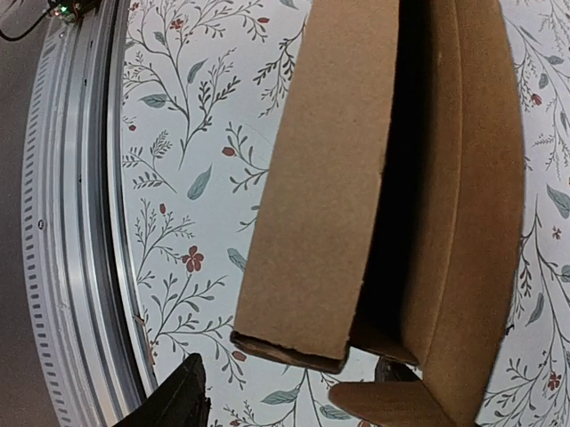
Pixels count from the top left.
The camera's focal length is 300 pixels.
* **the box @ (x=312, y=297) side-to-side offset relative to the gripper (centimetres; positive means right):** 0.5
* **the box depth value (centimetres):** 7.0
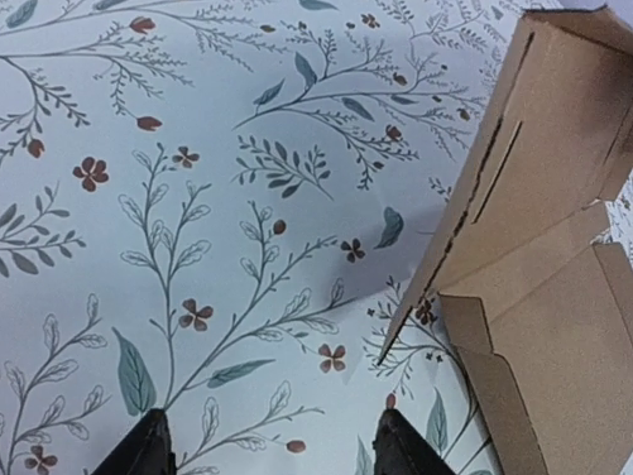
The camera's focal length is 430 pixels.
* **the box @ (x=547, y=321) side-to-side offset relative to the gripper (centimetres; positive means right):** 17.3
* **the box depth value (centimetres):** 22.8
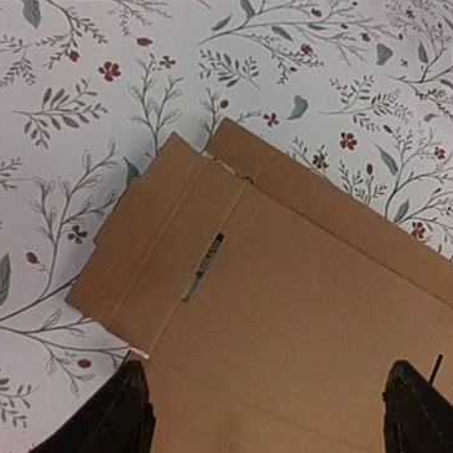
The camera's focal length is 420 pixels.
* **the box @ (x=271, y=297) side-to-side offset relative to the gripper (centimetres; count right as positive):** 0.3
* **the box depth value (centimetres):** 26.7
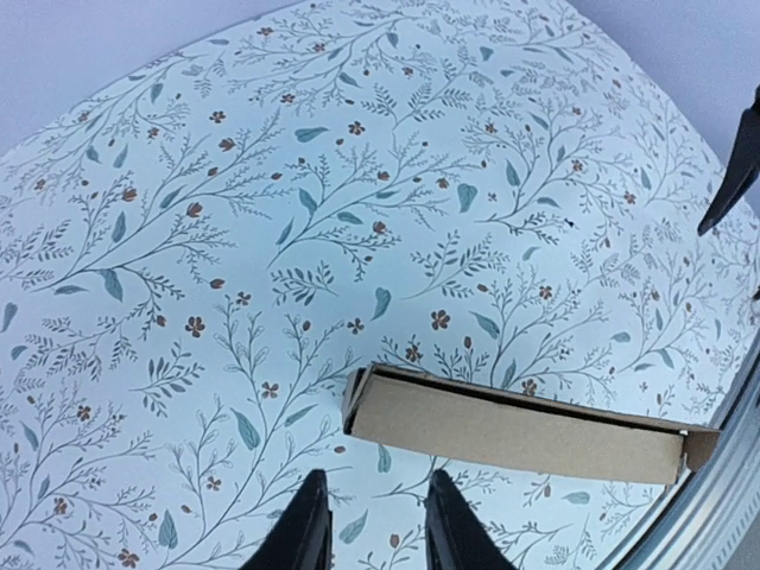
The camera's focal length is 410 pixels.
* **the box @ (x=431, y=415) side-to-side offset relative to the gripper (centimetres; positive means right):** 2.4
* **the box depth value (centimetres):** 17.3
